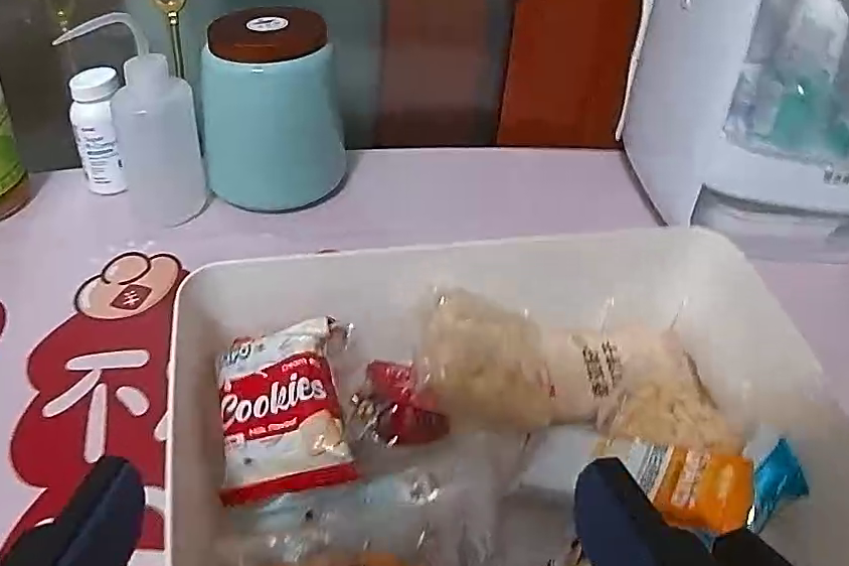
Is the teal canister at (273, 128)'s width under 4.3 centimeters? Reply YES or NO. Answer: NO.
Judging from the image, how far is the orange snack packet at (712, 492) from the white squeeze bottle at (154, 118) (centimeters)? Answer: 40.2
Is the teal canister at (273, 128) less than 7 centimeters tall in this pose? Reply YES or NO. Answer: NO.
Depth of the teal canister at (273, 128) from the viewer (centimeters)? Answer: 42.0
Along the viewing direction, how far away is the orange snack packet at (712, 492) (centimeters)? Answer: 23.0
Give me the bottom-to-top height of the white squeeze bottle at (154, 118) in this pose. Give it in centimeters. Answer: 12.0
